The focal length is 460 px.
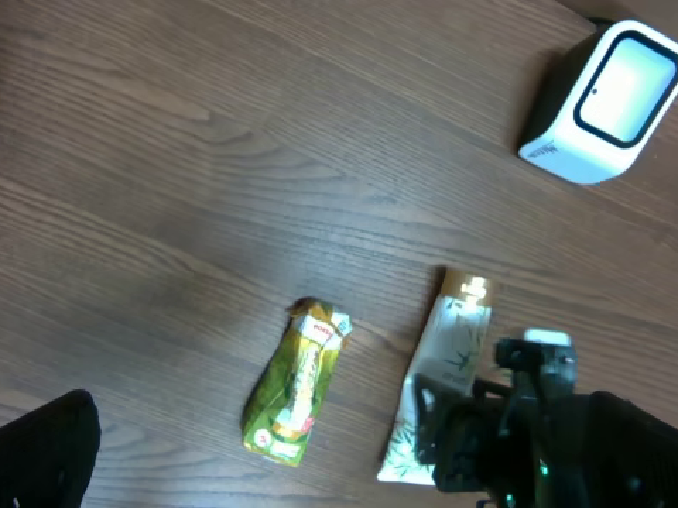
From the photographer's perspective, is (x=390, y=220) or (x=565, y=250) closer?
(x=390, y=220)

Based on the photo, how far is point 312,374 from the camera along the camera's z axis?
1.245ft

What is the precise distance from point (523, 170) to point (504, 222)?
0.056m

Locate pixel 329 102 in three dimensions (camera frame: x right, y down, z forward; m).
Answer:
(-0.009, -0.140, 0.423)

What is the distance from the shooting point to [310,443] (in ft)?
1.403

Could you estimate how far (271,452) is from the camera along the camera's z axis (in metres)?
0.381

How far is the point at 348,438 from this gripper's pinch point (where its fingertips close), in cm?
36.8

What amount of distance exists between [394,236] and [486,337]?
0.141 metres

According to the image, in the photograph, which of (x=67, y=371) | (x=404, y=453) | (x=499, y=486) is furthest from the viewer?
(x=404, y=453)

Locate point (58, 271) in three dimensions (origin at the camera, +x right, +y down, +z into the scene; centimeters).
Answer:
(-23.7, 1.5, 38.1)

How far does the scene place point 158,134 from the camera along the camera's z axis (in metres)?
0.394

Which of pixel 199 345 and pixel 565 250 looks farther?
pixel 565 250

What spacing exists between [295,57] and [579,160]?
278mm

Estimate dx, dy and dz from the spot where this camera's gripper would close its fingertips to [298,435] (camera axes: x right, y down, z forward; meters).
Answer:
(-0.031, 0.117, 0.285)

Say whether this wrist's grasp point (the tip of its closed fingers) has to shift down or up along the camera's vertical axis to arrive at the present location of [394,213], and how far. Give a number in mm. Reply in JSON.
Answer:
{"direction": "up", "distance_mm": 72}

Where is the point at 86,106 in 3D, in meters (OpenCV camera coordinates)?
(-0.213, -0.125, 0.382)

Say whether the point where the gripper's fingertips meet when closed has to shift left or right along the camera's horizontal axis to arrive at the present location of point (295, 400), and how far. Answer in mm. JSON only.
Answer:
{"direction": "left", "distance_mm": 33}

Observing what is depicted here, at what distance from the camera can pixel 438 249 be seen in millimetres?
448

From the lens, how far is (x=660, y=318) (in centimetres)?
50.2

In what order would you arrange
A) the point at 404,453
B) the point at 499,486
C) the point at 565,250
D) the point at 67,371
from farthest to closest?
1. the point at 565,250
2. the point at 404,453
3. the point at 67,371
4. the point at 499,486

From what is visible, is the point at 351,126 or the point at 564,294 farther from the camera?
the point at 564,294

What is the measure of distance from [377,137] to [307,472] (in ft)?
1.054

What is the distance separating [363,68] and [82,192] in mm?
273

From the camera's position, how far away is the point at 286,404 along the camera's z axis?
37.7cm

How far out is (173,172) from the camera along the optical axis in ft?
1.302

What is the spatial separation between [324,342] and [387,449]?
0.465ft

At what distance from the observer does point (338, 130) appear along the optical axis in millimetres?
425
